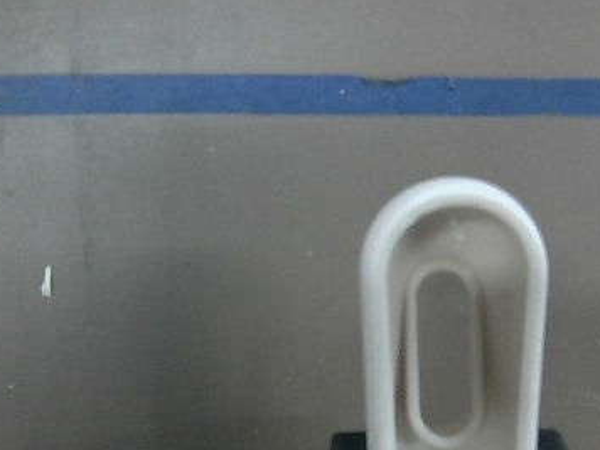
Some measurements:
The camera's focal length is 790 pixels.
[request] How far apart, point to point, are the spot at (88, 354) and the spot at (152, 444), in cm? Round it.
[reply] That's roughly 3 cm.
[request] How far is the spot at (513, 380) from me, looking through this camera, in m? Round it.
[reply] The camera is 0.14 m from the spot at (513, 380).
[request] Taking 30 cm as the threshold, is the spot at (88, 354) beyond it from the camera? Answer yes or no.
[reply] No
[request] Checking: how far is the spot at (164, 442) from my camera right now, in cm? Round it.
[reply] 21 cm, roughly.
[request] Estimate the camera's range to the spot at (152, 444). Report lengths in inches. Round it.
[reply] Roughly 8 in.
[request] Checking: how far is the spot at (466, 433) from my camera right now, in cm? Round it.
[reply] The camera is 16 cm from the spot at (466, 433).
